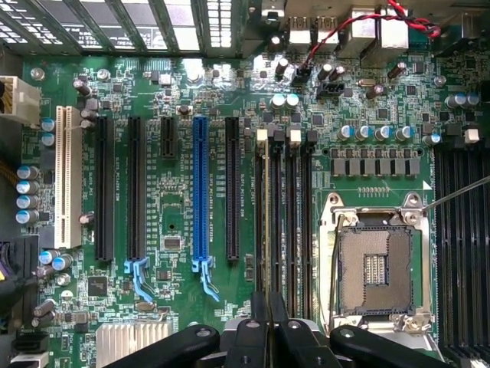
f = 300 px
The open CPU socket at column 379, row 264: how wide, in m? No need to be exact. I'd put it at 0.08 m.
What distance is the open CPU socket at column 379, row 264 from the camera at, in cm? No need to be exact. Estimated at 20 cm.
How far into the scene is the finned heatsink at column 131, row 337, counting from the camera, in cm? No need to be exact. 19 cm.
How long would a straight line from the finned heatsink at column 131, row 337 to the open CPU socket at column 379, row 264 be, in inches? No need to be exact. My estimate is 7 in.
